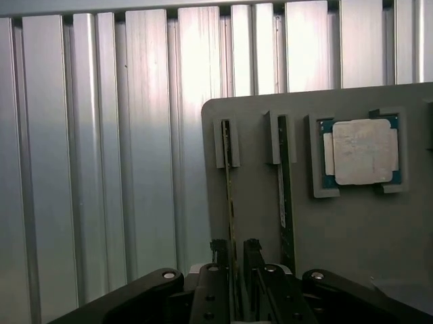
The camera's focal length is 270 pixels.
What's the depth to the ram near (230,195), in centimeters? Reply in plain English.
The ram near (230,195) is at a depth of 18.2 cm.

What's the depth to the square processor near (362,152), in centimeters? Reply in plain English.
The square processor near (362,152) is at a depth of 17.5 cm.

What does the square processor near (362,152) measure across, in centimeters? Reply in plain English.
The square processor near (362,152) is approximately 4.3 cm in width.

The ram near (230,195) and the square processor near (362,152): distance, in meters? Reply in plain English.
The estimated distance from the square processor near (362,152) to the ram near (230,195) is 0.092 m.

